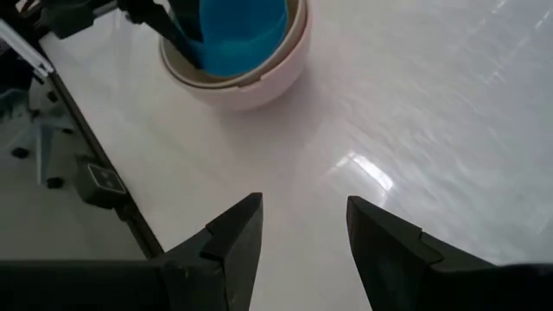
**To point the jaws dead-on at the bowl located at (251, 96), how much should they move horizontally and vertically in the end effector's frame? (Unit: centimetres) Format: JSON Count left and up as positive.**
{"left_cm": 4, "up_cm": 1}

**In gripper-forward terms, how far away is the bowl located at (251, 96) from the tips? (Unit: centimetres) Format: JSON**
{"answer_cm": 20}

